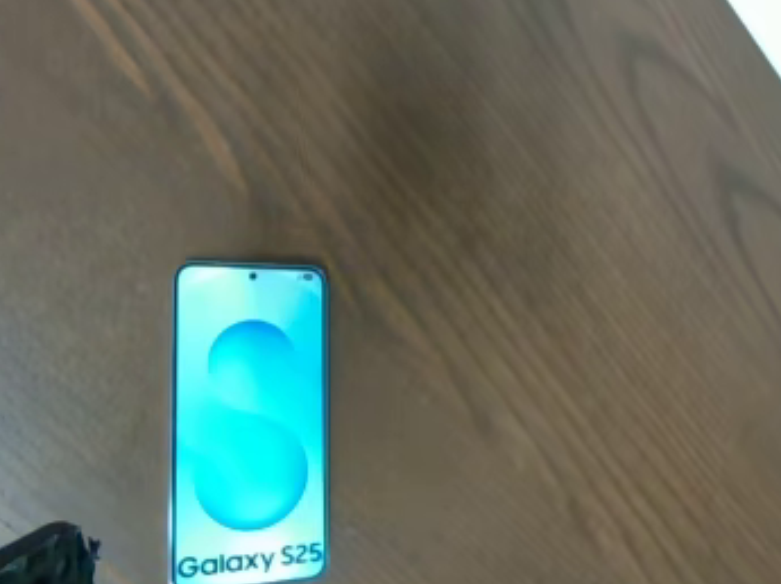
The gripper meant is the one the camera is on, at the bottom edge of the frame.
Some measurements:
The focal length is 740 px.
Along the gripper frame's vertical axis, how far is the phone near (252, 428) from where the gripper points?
The gripper should go 122 millimeters down.
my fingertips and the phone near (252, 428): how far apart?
253 millimeters from the fingertips.
